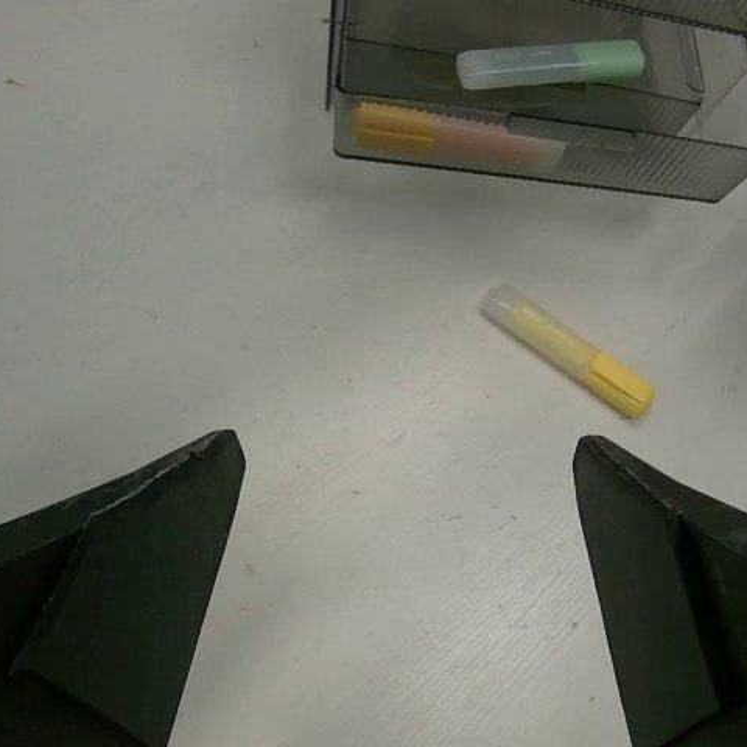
1. Reading the image line by line, starting at the top like a page of text, which of the green highlighter at pixel <551, 64> or the yellow highlighter at pixel <567, 349> comes earlier?
The green highlighter.
2. Stitching this image onto the right end of a panorama, would the green highlighter at pixel <551, 64> sit nearer the stitch line than the far edge?
No.
